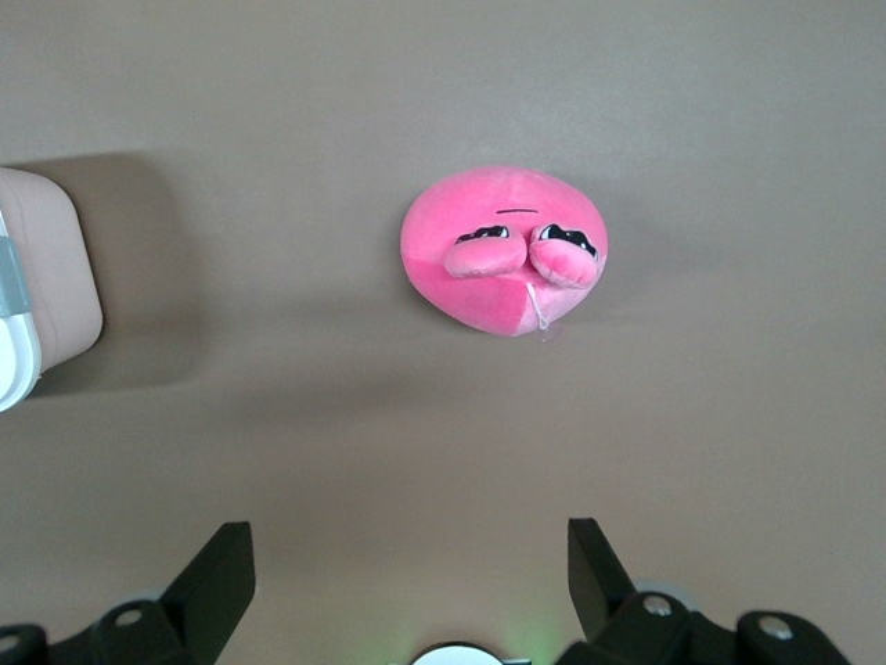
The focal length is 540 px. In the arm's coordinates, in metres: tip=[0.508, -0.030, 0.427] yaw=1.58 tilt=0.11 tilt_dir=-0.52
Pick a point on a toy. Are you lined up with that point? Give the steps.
Toy: pixel (503, 243)
Spot straight below the gripper: (455, 305)
Gap right in the image ≈ 0.041 m
Gap up in the image ≈ 0.075 m
Image right, in the arm's axes = (cos(yaw), sin(yaw)) = (cos(1.58), sin(1.58)) = (-0.009, 1.000)
Image up, in the arm's axes = (-sin(yaw), cos(yaw)) = (-1.000, -0.009)
Move = gap right · image right + gap up · image up = 0.041 · (-0.009, 1.000) + 0.075 · (-1.000, -0.009) = (-0.075, 0.040) m
Target = tip + move = (0.508, -0.030) + (-0.075, 0.040) = (0.433, 0.010) m
Distance to move = √((-0.075)² + 0.040²) = 0.085 m
Lined up (within 0.02 m)? 0.085 ≥ 0.02, so no
